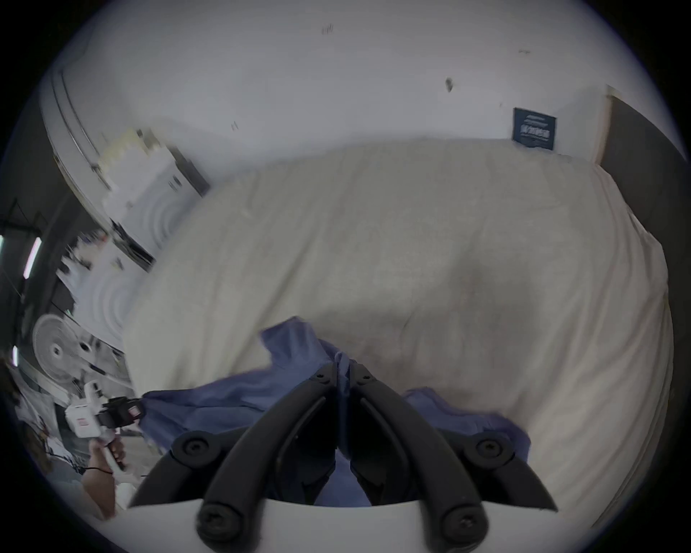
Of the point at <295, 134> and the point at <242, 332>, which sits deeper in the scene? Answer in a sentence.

Between the point at <295, 134> and the point at <242, 332>, the one lying at greater depth is the point at <295, 134>.

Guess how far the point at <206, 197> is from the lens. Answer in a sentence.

Looking through the camera, the point at <206, 197> is about 104.7 centimeters away.

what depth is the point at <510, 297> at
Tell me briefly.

The depth of the point at <510, 297> is 21.8 centimeters.

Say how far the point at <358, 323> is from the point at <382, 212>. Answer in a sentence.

A string stretched from the point at <358, 323> to the point at <382, 212> would measure 22.8 centimeters.

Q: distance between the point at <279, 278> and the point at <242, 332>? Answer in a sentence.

As the crow flies, the point at <279, 278> to the point at <242, 332> is 12.6 centimeters.

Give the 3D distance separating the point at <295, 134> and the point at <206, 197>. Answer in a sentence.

In the real scene, the point at <295, 134> and the point at <206, 197> are separated by 74.7 centimeters, point to point.

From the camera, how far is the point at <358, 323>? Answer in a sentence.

Seen from the camera, the point at <358, 323> lies at a depth of 28.3 centimeters.

